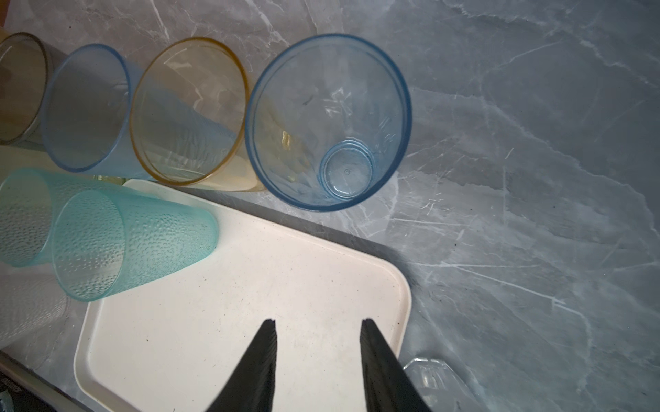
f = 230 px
Q: Sideways, where's the tray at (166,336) compared to the fingertips? Reply in plain English.
A: Measured left/right from the fingertips, the tray sits 7.5 in left.
Q: What forward distance along the gripper's axis separates the fingertips from the tray? Reply in plain English.
A: The approach depth from the fingertips to the tray is about 4.9 in.
Q: In the hand cam, gripper up or down to aim squarely at the tray? Reply in plain English.
A: In the gripper's camera frame, the direction toward the tray is down.
